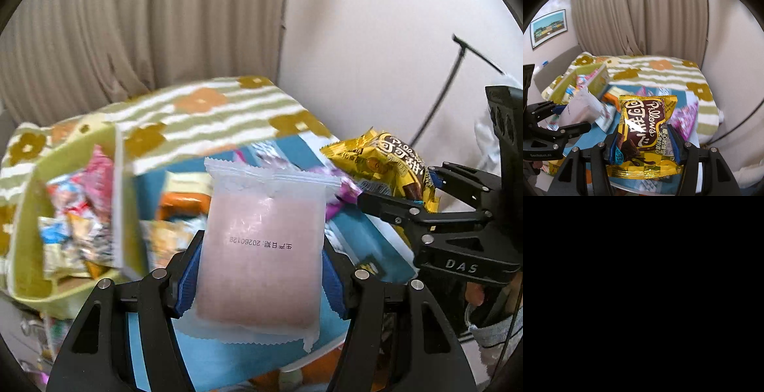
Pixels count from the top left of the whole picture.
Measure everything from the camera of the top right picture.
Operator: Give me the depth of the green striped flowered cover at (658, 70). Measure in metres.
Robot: 0.917
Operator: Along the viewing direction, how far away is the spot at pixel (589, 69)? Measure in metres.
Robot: 0.463
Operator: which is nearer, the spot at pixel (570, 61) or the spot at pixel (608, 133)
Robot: spot at pixel (608, 133)
